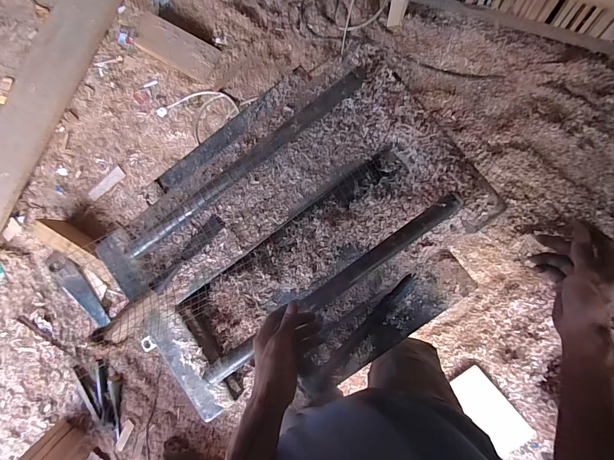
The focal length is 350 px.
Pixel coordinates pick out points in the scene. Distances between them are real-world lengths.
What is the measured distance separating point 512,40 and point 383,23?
45.0 centimetres

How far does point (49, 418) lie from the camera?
5.227 ft

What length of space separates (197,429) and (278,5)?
1803mm

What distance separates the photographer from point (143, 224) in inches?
26.57

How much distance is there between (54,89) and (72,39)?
0.821 ft

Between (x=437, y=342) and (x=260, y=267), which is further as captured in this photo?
(x=437, y=342)

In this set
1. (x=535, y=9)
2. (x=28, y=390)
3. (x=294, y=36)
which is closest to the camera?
(x=535, y=9)

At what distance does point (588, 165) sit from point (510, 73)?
419 mm

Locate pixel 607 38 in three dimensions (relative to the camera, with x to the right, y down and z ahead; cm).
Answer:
(101.6, -64.7, 119.1)

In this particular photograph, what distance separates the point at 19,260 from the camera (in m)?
1.627

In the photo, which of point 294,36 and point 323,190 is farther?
point 294,36

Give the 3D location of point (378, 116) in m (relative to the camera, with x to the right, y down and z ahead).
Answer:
(0.125, -0.200, 0.613)

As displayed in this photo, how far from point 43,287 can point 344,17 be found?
1788 mm

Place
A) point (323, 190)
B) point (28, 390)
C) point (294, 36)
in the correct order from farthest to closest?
1. point (28, 390)
2. point (294, 36)
3. point (323, 190)

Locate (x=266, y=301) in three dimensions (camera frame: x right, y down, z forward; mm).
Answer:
(-81, 142, 685)

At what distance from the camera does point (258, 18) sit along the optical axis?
4.785ft

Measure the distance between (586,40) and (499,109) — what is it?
348mm

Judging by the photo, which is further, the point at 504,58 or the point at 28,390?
the point at 28,390

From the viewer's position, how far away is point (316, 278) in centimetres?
67.5

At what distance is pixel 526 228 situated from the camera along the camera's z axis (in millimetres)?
1216

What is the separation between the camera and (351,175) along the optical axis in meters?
0.630

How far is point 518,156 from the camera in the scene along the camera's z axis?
121.1cm

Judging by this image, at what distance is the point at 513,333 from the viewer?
1.197m
